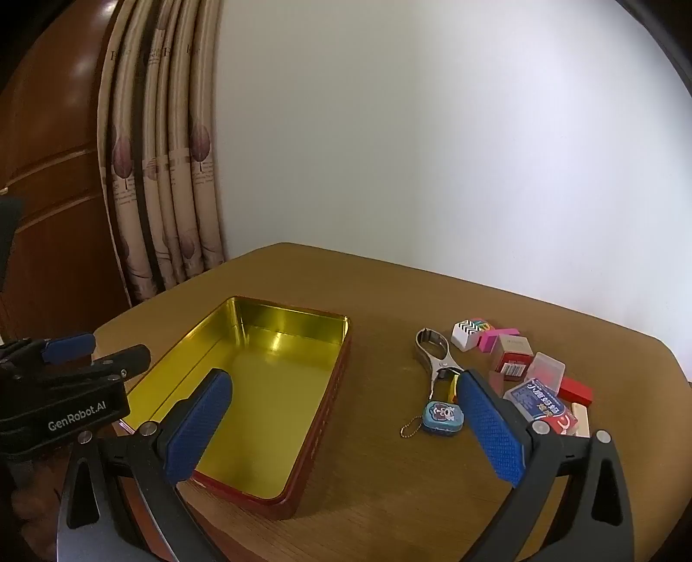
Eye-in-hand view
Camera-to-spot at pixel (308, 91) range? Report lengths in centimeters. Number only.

52.4

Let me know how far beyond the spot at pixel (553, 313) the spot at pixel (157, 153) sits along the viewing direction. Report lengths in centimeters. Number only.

11.5

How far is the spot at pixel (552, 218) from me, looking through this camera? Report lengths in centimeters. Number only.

40.4

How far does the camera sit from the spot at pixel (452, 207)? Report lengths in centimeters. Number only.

50.7

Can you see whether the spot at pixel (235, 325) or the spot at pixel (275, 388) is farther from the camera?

spot at pixel (235, 325)

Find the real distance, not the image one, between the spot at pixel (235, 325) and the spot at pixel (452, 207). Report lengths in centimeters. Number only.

46.5

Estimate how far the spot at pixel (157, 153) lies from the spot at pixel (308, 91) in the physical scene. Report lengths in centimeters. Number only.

50.5

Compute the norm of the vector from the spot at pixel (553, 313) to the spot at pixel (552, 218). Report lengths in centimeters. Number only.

20.8

